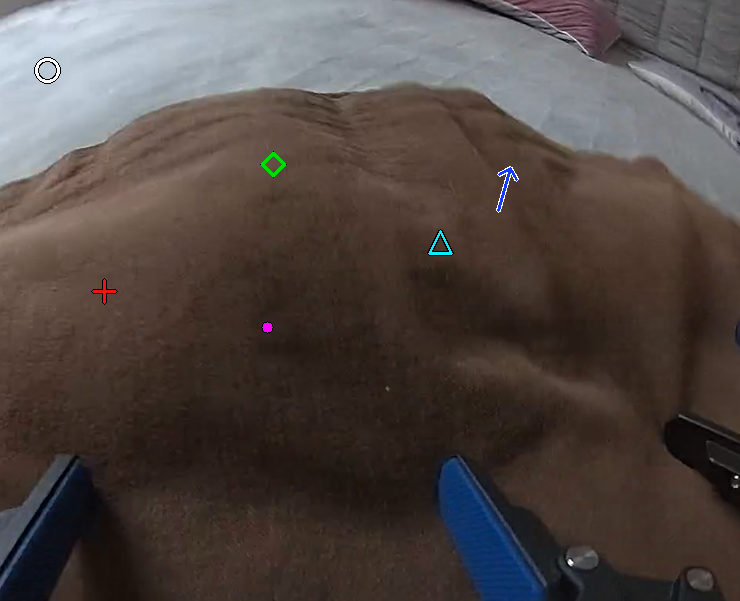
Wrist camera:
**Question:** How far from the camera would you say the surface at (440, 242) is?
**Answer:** roughly 0.151m

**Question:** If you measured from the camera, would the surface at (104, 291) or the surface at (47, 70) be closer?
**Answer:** the surface at (104, 291)

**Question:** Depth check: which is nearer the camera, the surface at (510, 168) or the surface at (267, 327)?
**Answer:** the surface at (267, 327)

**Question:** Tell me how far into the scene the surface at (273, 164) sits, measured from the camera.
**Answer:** roughly 0.155m

